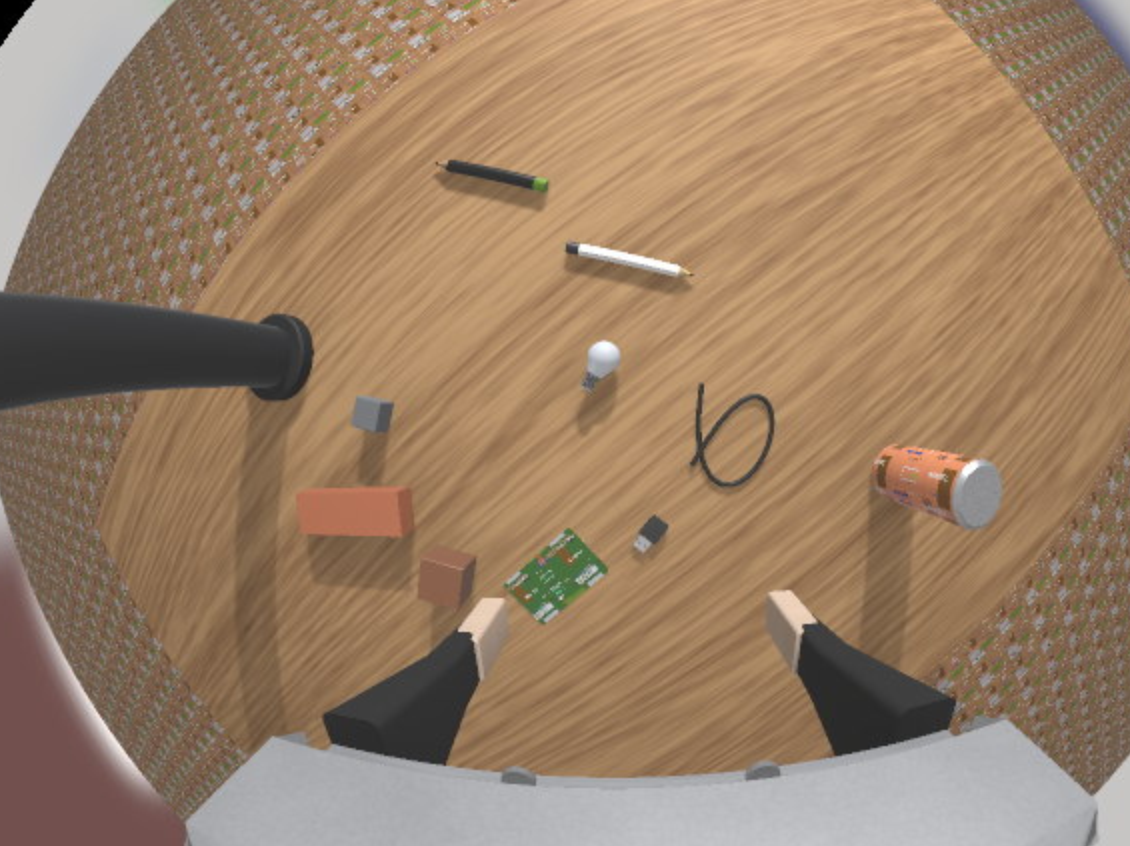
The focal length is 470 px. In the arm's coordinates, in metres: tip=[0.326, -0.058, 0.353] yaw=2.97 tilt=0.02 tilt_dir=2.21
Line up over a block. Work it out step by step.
Block: pixel (447, 577)
Spot straight below the gripper: (629, 480)
Offset right in the image ~ -0.159 m
Offset up in the image ~ -0.073 m
Image right, in the arm's axes = (cos(yaw), sin(yaw)) = (cos(2.97), sin(2.97)) = (-0.985, 0.171)
Image up, in the arm's axes = (-sin(yaw), cos(yaw)) = (-0.171, -0.985)
Move = offset right * image right + offset up * image up = -0.159 * (-0.985, 0.171) + (-0.073) * (-0.171, -0.985) = (0.169, 0.045) m
Goal = tip + move = (0.326, -0.058) + (0.169, 0.045) = (0.495, -0.013) m
Distance to move = sqrt(0.169**2 + 0.045**2) = 0.175 m
Lined up already (within 0.02 m)? 0.175 >= 0.02, so no
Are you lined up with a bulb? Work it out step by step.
Bulb: pixel (601, 363)
Spot straight below the gripper: (629, 480)
Offset right in the image ~ -0.020 m
Offset up in the image ~ 0.099 m
Image right, in the arm's axes = (cos(yaw), sin(yaw)) = (cos(2.97), sin(2.97)) = (-0.985, 0.171)
Image up, in the arm's axes = (-sin(yaw), cos(yaw)) = (-0.171, -0.985)
Move = offset right * image right + offset up * image up = -0.020 * (-0.985, 0.171) + 0.099 * (-0.171, -0.985) = (0.003, -0.101) m
Goal = tip + move = (0.326, -0.058) + (0.003, -0.101) = (0.329, -0.159) m
Distance to move = sqrt(0.003**2 + (-0.101)**2) = 0.101 m
Lined up (within 0.02 m)? 0.101 >= 0.02, so no
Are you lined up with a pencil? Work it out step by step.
Pencil: pixel (625, 259)
Spot straight below the gripper: (629, 480)
Offset right in the image ~ 0.002 m
Offset up in the image ~ 0.190 m
Image right, in the arm's axes = (cos(yaw), sin(yaw)) = (cos(2.97), sin(2.97)) = (-0.985, 0.171)
Image up, in the arm's axes = (-sin(yaw), cos(yaw)) = (-0.171, -0.985)
Move = offset right * image right + offset up * image up = 0.002 * (-0.985, 0.171) + 0.190 * (-0.171, -0.985) = (-0.034, -0.187) m
Goal = tip + move = (0.326, -0.058) + (-0.034, -0.187) = (0.292, -0.245) m
Distance to move = sqrt((-0.034)**2 + (-0.187)**2) = 0.190 m
Lined up (within 0.02 m)? 0.190 >= 0.02, so no
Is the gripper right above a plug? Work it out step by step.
Plug: pixel (651, 533)
Spot straight below the gripper: (629, 480)
Offset right in the image ~ 0.018 m
Offset up in the image ~ -0.046 m
Image right, in the arm's axes = (cos(yaw), sin(yaw)) = (cos(2.97), sin(2.97)) = (-0.985, 0.171)
Image up, in the arm's axes = (-sin(yaw), cos(yaw)) = (-0.171, -0.985)
Move = offset right * image right + offset up * image up = 0.018 * (-0.985, 0.171) + (-0.046) * (-0.171, -0.985) = (-0.010, 0.048) m
Goal = tip + move = (0.326, -0.058) + (-0.010, 0.048) = (0.316, -0.010) m
Distance to move = sqrt((-0.010)**2 + 0.048**2) = 0.049 m
Lined up (within 0.02 m)? 0.049 >= 0.02, so no
